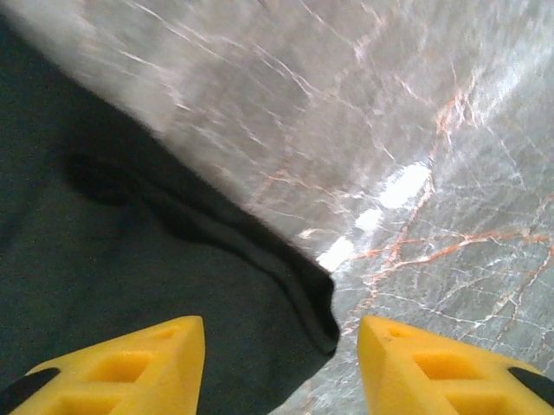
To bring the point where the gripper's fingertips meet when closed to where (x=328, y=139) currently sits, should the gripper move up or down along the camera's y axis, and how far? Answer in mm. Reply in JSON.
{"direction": "up", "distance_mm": 59}

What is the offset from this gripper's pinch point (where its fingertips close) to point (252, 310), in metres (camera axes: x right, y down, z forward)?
(-0.012, 0.009, 0.047)

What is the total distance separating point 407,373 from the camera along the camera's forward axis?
62 mm

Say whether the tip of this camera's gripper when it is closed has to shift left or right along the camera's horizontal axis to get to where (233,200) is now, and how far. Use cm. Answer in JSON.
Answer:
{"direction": "left", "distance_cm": 1.8}

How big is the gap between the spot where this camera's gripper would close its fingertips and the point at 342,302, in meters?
0.06

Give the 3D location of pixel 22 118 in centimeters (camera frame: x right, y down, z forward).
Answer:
(-8.7, -2.9, 11.4)

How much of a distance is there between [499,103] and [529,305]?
9.3 centimetres

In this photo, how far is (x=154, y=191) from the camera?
121mm

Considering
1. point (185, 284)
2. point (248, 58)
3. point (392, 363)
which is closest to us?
point (392, 363)

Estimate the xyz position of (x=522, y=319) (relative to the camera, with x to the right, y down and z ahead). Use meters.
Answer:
(0.110, 0.052, 0.153)

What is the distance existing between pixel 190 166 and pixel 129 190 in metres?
0.02

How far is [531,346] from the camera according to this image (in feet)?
0.52

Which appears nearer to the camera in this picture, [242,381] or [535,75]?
[535,75]

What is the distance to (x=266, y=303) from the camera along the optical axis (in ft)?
0.46

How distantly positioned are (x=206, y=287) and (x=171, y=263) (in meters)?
0.02

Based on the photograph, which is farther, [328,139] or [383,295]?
[383,295]

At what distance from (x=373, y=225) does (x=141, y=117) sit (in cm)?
9.4

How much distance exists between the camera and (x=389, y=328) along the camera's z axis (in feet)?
0.27

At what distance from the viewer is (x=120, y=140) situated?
0.12 m

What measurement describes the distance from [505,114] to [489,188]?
0.03 metres

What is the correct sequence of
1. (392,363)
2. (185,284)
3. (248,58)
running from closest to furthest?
(392,363) → (248,58) → (185,284)

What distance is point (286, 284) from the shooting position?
13.6 cm

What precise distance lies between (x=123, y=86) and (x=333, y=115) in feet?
0.24

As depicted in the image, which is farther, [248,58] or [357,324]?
[357,324]

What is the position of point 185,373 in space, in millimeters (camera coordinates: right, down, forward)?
(-22, 39, 77)

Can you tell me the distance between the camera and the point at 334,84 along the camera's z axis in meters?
0.12

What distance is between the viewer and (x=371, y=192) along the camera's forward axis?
0.13 metres
